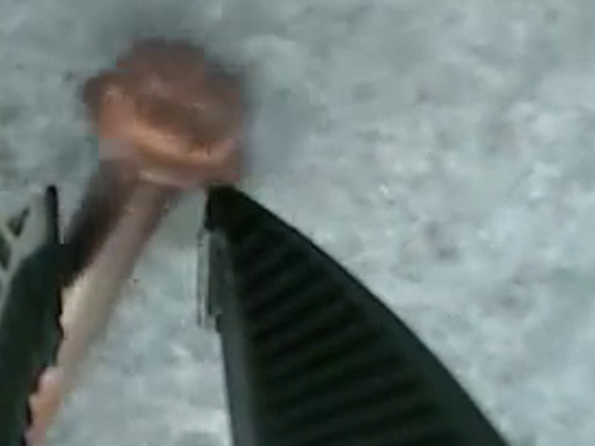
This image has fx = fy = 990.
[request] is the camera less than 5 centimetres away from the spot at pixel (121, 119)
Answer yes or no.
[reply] no
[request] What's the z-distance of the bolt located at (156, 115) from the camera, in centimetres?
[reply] about 10.6 centimetres
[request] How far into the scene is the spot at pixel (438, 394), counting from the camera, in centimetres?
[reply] about 9.3 centimetres
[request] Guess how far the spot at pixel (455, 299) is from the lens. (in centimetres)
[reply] about 13.7 centimetres
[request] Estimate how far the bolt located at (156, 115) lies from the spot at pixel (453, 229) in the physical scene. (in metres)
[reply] about 0.046 metres
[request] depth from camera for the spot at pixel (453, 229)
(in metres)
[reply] about 0.133 metres
